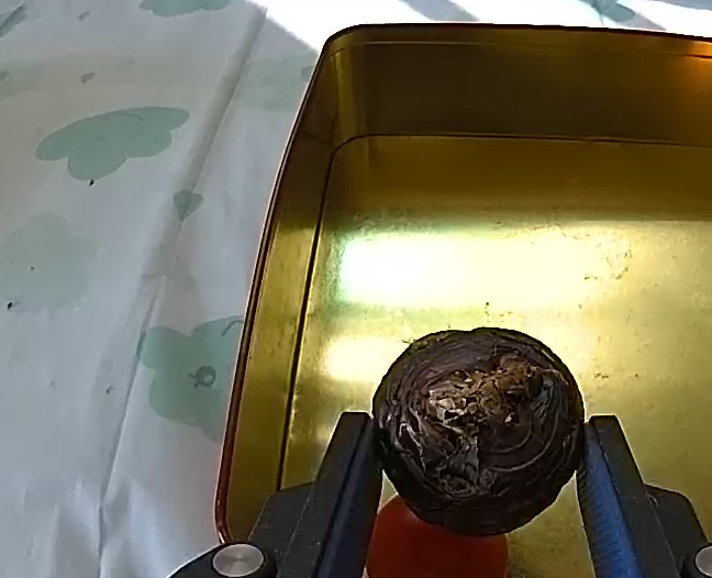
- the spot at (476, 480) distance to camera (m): 0.105
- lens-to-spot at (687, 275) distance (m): 0.196
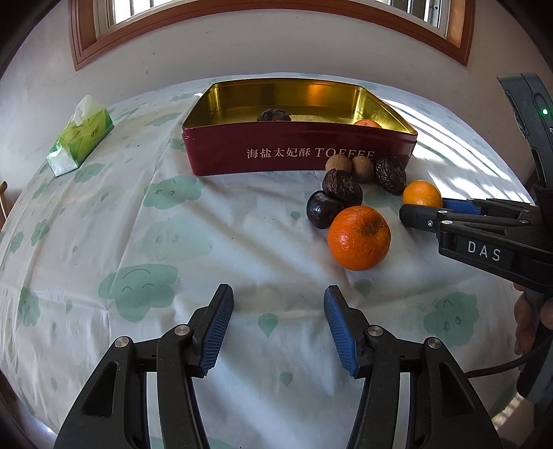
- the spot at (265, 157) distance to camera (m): 0.180
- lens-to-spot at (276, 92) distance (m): 0.275
